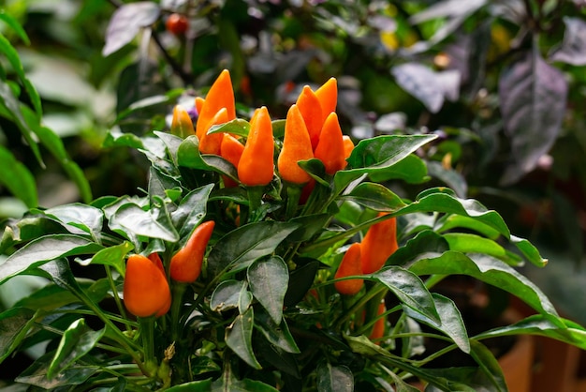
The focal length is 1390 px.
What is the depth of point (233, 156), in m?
0.530
